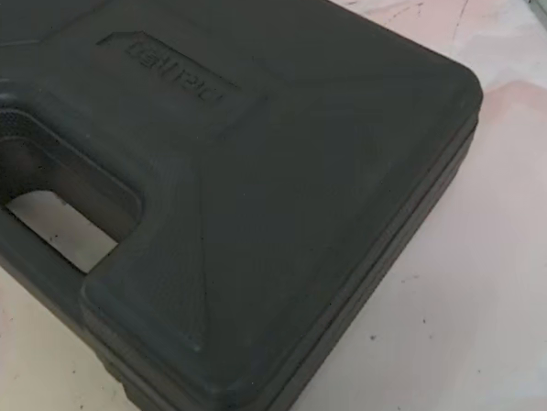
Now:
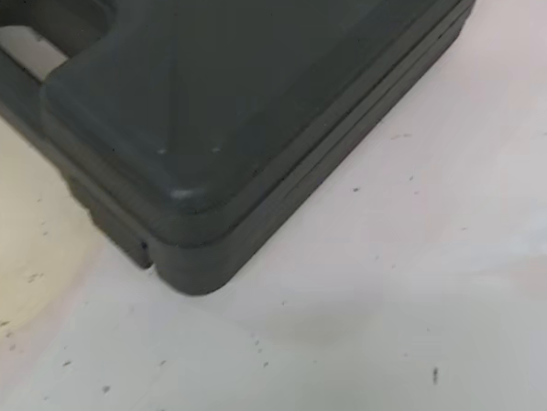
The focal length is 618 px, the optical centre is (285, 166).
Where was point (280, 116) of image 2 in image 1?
[304, 300]
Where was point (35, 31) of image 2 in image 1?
[57, 196]
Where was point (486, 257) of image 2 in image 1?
[502, 399]
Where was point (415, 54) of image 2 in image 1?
[420, 207]
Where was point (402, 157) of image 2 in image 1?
[414, 299]
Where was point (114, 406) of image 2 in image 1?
out of view
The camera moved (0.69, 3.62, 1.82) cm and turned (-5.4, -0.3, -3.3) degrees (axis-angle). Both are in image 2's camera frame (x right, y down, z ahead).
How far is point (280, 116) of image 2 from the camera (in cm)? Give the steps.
In image 1: (304, 300)
Lens distortion: small, but non-square pixels can throw off triangulation
Depth ≈ 18.6 cm
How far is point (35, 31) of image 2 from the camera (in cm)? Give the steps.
In image 1: (57, 196)
Lens distortion: small, but non-square pixels can throw off triangulation
Depth ≈ 28.1 cm
